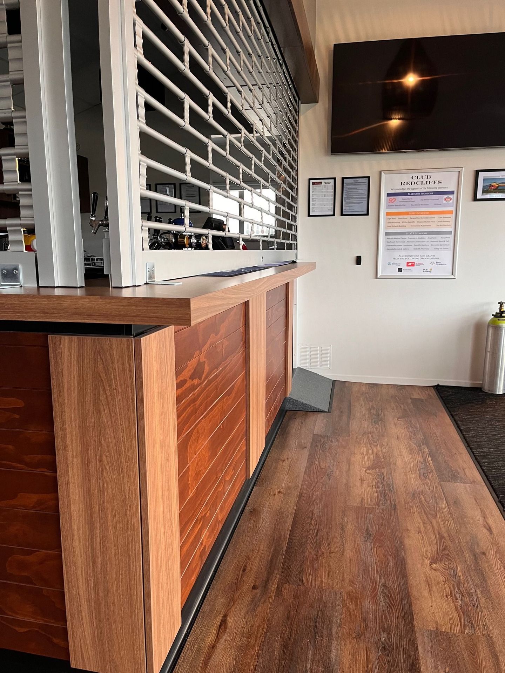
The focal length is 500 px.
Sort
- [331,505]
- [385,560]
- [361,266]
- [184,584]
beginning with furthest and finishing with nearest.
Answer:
[361,266] → [331,505] → [385,560] → [184,584]

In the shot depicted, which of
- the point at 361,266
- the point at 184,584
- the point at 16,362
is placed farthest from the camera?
the point at 361,266

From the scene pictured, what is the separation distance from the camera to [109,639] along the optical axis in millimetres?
1278

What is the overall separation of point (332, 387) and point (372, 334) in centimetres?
66

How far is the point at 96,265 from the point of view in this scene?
2006mm

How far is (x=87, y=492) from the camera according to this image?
1217 mm

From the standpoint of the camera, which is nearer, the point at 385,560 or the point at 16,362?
the point at 16,362

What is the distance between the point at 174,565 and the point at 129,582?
0.65 ft

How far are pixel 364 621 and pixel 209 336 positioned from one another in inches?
43.1

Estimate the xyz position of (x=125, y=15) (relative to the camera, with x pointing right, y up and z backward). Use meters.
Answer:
(-0.29, 0.74, -1.16)

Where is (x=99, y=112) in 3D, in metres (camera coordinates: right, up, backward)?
(-0.73, 1.08, -2.42)

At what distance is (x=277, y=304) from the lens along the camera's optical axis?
333cm

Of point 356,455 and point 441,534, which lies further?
point 356,455

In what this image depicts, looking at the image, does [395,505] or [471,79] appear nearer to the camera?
[395,505]

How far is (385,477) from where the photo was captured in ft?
9.07

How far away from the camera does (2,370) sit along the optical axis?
1.21 m

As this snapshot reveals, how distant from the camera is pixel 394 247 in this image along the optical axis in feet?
14.9

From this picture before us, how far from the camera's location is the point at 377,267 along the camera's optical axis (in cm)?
459

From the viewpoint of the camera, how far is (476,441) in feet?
10.7

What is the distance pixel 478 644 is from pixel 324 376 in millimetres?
3280

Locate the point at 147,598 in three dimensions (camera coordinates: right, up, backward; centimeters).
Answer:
(-26, -65, -125)

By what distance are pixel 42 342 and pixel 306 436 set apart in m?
2.45

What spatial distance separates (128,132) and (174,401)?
0.69 meters
